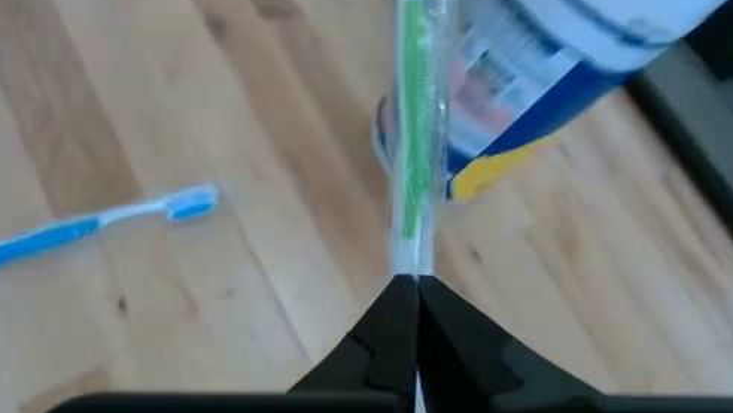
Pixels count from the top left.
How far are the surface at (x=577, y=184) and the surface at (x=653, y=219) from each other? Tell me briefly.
The distance from the surface at (x=577, y=184) to the surface at (x=653, y=219) is 9.0cm.
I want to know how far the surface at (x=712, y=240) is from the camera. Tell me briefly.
From the viewpoint of this photo, the surface at (x=712, y=240) is 47.5cm away.
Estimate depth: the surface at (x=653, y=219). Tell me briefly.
The surface at (x=653, y=219) appears at a camera distance of 45.3cm.
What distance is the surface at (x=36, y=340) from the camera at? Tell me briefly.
Looking through the camera, the surface at (x=36, y=340) is about 23.4cm away.
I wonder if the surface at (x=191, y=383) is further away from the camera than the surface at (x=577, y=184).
no
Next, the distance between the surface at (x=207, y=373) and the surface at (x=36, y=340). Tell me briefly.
The actual distance between the surface at (x=207, y=373) and the surface at (x=36, y=340) is close to 8.3cm.
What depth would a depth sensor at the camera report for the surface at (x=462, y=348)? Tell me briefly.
The z-distance from the camera to the surface at (x=462, y=348) is 7.0cm.
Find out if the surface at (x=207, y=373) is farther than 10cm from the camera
yes
